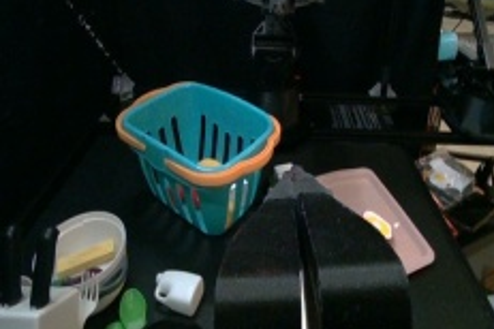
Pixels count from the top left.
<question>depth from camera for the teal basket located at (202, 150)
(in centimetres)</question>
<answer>Around 71.0 cm.</answer>
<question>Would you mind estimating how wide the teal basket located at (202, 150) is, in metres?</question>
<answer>My estimate is 0.250 m.</answer>
